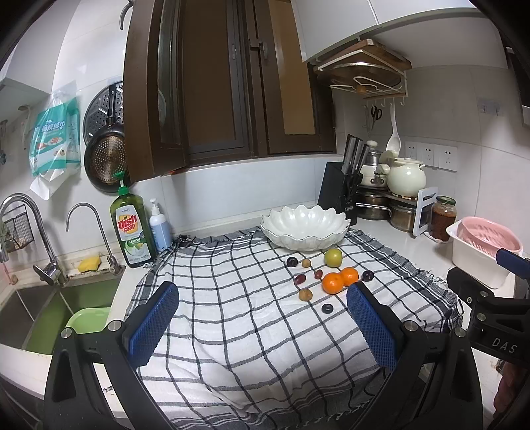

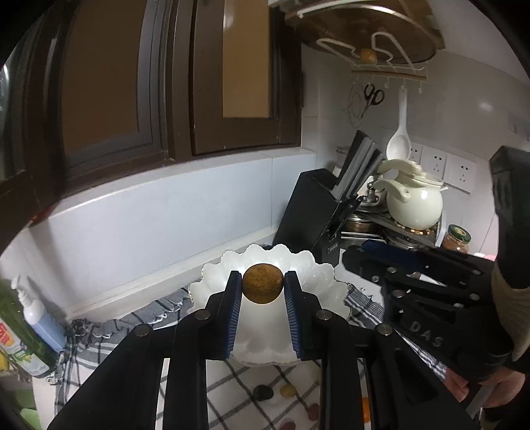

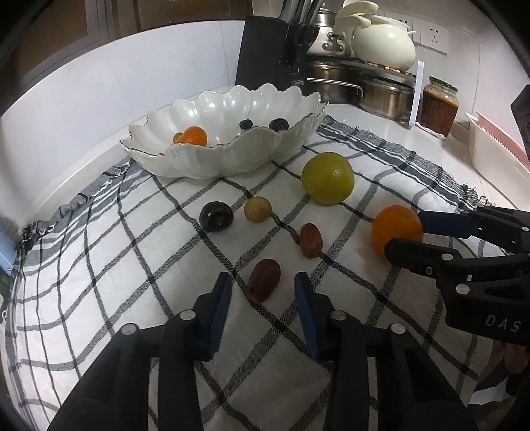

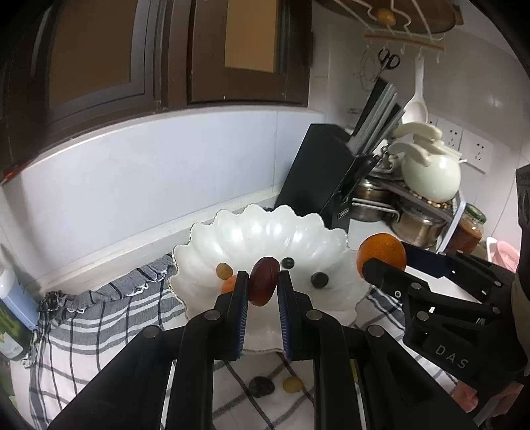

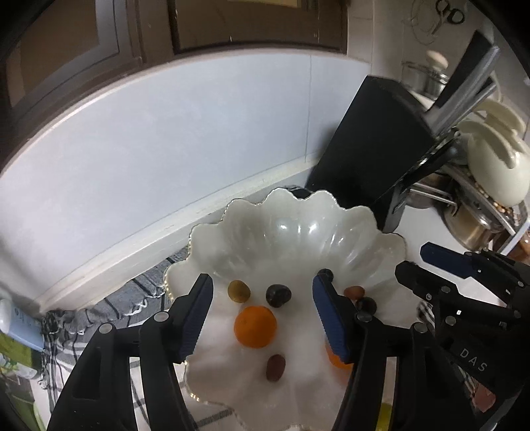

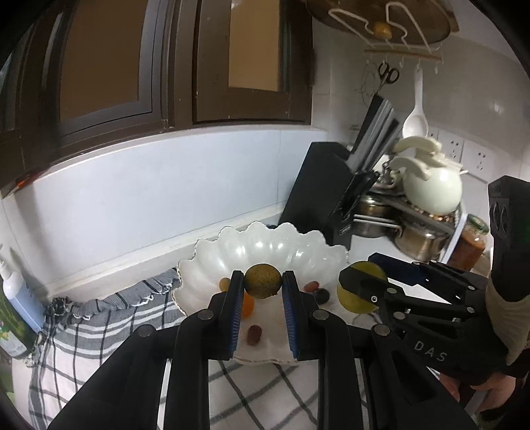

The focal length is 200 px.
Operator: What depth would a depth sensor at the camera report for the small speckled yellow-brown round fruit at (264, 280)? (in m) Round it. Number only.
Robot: 0.11
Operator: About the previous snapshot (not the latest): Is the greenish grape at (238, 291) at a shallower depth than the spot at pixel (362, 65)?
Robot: Yes.
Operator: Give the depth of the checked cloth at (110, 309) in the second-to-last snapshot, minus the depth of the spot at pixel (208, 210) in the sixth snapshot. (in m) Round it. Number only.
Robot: -0.18
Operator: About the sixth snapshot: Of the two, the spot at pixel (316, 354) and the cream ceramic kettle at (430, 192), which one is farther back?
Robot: cream ceramic kettle at (430, 192)
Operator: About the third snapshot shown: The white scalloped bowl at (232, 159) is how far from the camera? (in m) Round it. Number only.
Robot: 0.18
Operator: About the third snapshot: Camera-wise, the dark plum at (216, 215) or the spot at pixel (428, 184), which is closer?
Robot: dark plum at (216, 215)
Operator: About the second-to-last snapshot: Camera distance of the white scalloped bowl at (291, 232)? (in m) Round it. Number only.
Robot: 0.28
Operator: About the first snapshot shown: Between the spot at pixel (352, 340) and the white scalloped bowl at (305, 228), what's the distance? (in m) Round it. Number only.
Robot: 0.47
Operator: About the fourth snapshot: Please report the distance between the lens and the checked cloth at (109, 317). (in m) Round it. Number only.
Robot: 0.23
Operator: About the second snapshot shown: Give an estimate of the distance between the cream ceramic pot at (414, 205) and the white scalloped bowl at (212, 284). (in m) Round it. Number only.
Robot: 0.47
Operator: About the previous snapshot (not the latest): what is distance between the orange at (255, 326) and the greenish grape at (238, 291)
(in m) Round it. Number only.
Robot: 0.05
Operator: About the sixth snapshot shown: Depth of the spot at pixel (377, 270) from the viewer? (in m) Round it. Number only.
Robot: 0.15
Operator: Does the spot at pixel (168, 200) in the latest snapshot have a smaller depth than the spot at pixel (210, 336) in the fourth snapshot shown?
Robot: No.
